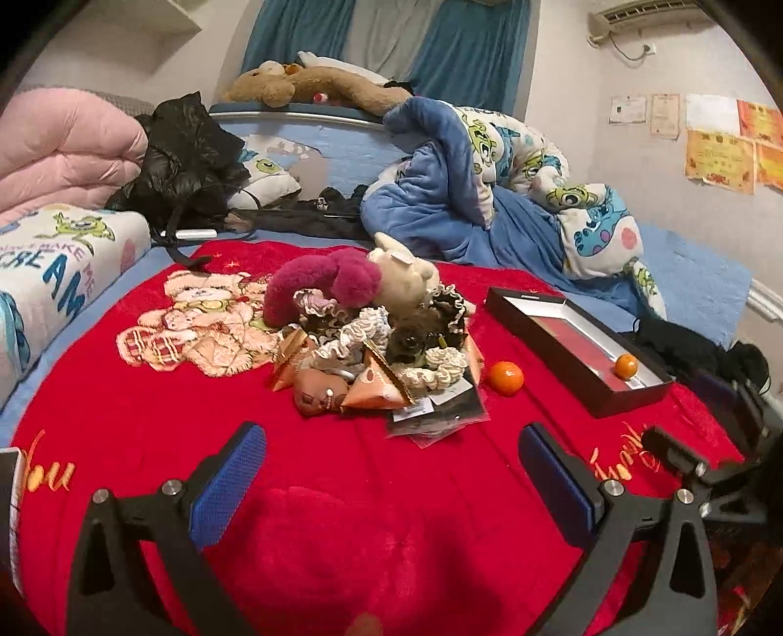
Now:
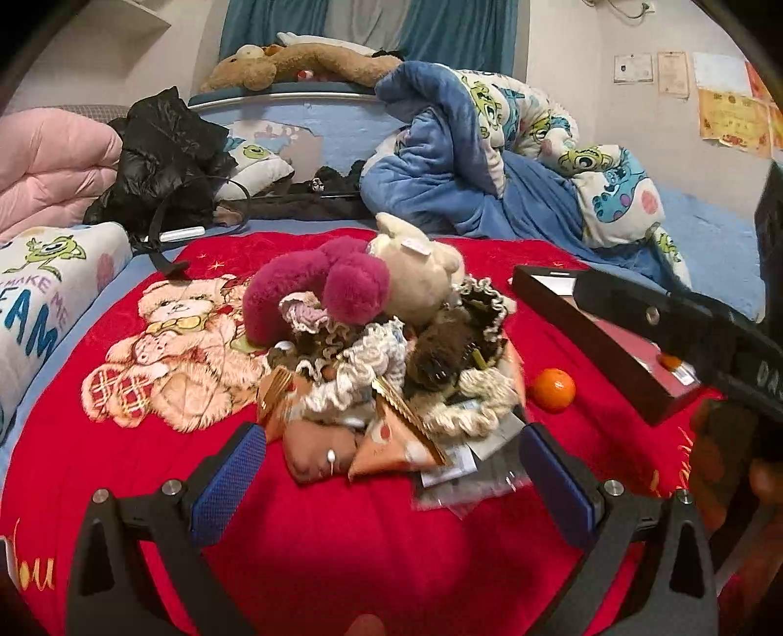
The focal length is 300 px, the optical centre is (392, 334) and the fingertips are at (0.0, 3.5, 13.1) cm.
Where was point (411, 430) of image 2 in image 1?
[388, 376]
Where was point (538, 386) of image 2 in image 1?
[493, 374]
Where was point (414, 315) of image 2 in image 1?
[396, 310]
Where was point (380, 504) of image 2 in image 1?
[362, 434]
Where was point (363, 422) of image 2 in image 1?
[354, 375]
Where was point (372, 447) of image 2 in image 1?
[360, 385]
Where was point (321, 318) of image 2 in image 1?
[327, 305]
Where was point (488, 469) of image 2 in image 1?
[442, 414]
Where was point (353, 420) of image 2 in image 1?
[346, 372]
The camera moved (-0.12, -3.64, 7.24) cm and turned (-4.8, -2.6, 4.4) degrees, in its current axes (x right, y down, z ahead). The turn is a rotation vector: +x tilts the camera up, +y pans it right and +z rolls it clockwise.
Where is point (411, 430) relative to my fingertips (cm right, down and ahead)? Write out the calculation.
Match in image 1: (388, 376)
Lens distortion: small
Corrected for the turn = (388, 376) rotated by (4.8, 2.6, -4.4) degrees = (404, 350)
Disparity in y = 350 - 430 = -80 px
Pixels from centre = 350 - 334 = 16 px
Depth = (focal length · move down - pixels from centre · move ahead) / disparity = (300 · (-3.64) - 16 · 7.24) / (-80) = (-1092 - 115.84) / (-80) = -1207.84 / (-80) = 15.1 cm
Right of the camera ≈ 1.0 cm
Down from the camera ≈ 5.0 cm
Offset = (right, down, depth) - fingertips = (1.0, 5.0, 15.1) - (0.0, 3.5, 13.1) = (1.0, 1.5, 2.0) cm
Between the fingers? no
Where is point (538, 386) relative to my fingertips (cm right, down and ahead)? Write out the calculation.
Match in image 1: (493, 374)
Lens distortion: too large to triangulate
Depth ≈ 22.5 cm
Right of the camera ≈ 12.1 cm
Down from the camera ≈ 4.3 cm
Offset = (right, down, depth) - fingertips = (12.1, 4.3, 22.5) - (0.0, 3.5, 13.1) = (12.1, 0.8, 9.4) cm
Between the fingers? no
